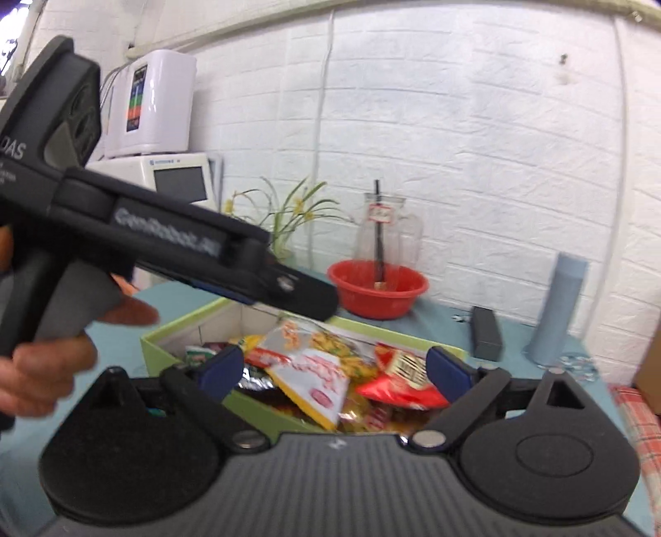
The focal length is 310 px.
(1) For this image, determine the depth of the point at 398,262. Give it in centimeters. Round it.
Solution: Looks like 57 centimeters.
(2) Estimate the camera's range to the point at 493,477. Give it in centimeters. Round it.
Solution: It's 4 centimeters away.
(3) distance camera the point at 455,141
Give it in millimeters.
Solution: The point at 455,141 sits about 535 millimeters away.
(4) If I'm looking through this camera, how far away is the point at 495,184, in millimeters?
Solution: Roughly 526 millimeters.
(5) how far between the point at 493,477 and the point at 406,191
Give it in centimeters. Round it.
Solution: That's roughly 61 centimeters.
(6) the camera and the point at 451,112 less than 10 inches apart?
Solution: No.
